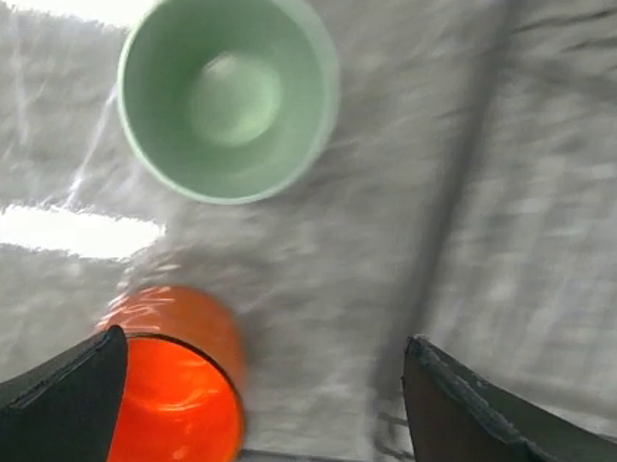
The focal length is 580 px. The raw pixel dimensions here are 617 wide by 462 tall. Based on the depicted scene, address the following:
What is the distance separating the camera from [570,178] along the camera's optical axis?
0.341m

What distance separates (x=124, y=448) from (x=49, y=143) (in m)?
0.164

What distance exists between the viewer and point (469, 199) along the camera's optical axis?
33.7 centimetres

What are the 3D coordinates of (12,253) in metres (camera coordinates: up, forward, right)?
(-0.013, 0.312, -0.164)

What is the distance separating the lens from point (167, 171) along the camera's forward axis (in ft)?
0.705

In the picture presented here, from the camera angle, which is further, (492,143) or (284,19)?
(492,143)

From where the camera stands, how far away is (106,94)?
302 millimetres

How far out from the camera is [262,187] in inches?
8.77

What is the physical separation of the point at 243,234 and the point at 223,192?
104 mm

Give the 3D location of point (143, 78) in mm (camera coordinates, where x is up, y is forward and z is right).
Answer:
(58, 222, -63)

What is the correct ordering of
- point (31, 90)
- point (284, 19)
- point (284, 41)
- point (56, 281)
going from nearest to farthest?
point (284, 19)
point (284, 41)
point (31, 90)
point (56, 281)

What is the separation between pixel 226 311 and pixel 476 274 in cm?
15.0

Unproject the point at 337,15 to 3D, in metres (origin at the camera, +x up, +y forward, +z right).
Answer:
(0.111, 0.308, 0.015)

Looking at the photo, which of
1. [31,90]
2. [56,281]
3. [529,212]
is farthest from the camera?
[529,212]

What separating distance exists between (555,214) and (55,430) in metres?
0.313

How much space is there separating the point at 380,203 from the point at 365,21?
0.097 metres

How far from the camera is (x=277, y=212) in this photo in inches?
12.80

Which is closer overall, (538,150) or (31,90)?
(31,90)

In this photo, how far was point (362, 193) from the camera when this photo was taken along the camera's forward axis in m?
0.329

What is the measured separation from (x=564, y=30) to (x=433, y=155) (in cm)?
9.5

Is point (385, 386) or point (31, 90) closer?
point (31, 90)

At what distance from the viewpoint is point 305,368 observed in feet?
1.137

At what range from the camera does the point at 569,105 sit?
0.332 metres
